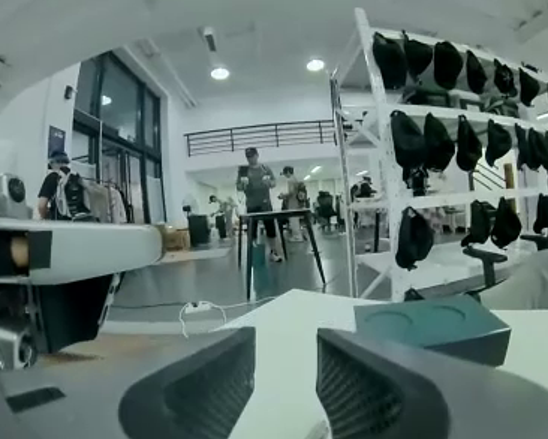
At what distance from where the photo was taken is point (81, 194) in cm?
226.8

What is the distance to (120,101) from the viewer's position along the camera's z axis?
165.20 inches

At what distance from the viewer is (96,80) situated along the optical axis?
3378 millimetres

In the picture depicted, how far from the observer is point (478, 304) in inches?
12.11

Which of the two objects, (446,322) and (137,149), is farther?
(137,149)

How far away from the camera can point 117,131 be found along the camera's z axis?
399.6 centimetres

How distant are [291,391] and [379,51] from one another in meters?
1.226

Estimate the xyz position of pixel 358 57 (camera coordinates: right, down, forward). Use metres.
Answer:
(0.480, -0.930, 1.077)

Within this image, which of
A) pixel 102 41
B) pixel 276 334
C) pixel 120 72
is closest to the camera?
pixel 276 334

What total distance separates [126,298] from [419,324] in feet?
8.673

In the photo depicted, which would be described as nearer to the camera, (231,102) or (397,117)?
(397,117)

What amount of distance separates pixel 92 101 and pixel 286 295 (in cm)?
507.3

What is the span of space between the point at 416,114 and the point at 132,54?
5.814 meters

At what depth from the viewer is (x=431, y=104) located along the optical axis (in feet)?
3.442

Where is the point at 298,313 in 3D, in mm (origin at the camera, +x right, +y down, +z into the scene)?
(65, 253, 578)

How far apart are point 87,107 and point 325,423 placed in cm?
524.8

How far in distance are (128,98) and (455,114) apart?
614.9 centimetres

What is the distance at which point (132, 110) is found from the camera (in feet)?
15.355

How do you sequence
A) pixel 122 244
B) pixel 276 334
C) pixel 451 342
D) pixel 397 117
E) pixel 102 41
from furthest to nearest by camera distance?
pixel 102 41 > pixel 397 117 > pixel 276 334 > pixel 451 342 > pixel 122 244

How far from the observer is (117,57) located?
3.897 meters

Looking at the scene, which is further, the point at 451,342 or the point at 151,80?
the point at 151,80

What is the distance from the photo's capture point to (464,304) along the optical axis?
1.057ft

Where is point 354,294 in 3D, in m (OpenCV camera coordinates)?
(0.571, 0.540, 1.522)
